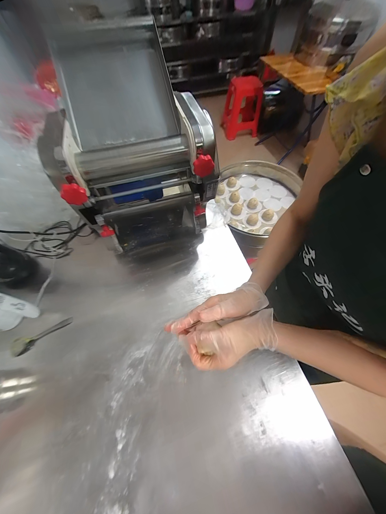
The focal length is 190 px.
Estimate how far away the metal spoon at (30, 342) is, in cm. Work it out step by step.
Opposite edges: (11, 351), (72, 320)
Actual size parallel to the image plane ≈ 19.5 cm
Size in the image = √((72 − 11)² + (351 − 320)²) = 68 px
Depth = focal length × actual size / size in the image = 190 × 19.5 / 68 = 54.5 cm
